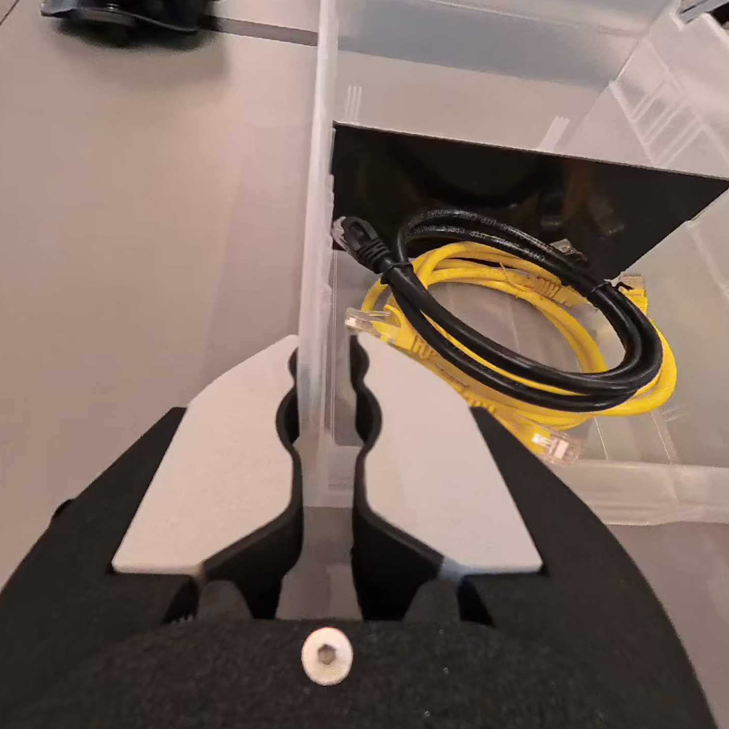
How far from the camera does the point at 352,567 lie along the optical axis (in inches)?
6.55

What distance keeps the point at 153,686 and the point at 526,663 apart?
0.140ft

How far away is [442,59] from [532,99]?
80 mm

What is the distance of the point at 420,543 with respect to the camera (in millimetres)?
66

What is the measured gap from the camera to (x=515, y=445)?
86 mm

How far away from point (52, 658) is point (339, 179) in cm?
19.8

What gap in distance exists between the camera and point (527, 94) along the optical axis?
0.33 metres

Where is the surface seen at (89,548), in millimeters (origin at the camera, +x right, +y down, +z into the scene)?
(-44, 29, 61)

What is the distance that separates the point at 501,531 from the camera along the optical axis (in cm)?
6.9

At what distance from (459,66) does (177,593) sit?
36.6cm

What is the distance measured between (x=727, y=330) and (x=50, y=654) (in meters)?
0.27

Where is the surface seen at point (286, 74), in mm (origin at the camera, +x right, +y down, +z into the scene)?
(-64, -231, 329)

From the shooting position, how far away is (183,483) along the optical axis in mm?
73

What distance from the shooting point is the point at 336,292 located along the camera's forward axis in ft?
0.75

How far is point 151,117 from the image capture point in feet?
0.90

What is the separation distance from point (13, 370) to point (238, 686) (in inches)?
7.81

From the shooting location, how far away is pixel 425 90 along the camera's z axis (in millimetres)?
321

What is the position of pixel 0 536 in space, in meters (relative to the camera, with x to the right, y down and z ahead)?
(-0.139, 0.065, 0.145)
